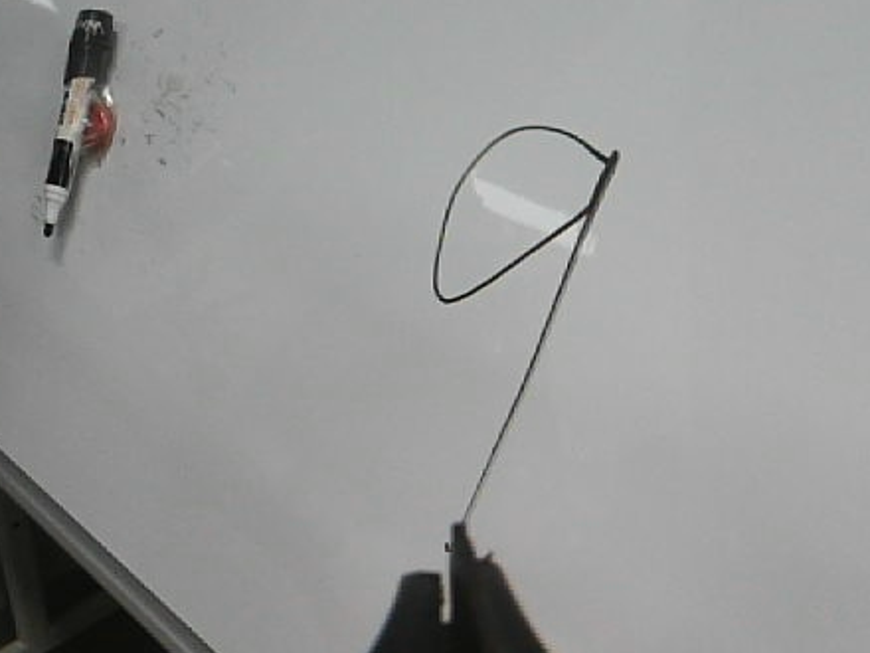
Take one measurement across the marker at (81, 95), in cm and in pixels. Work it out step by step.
Actual size ≈ 11.8 cm
Endpoints: (62, 207), (97, 10)
Size in the image = √((97 - 62)² + (207 - 10)²) = 200 px
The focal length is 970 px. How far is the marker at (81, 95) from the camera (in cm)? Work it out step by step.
Distance from the camera = focal length · actual size / size in the image = 970 · 11.8 / 200 = 57.2 cm
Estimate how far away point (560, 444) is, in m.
0.43
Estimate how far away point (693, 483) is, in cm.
39.9
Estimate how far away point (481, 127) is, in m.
0.47
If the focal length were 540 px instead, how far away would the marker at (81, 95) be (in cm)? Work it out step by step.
Distance from the camera = focal length · actual size / size in the image = 540 · 11.8 / 200 = 31.9 cm
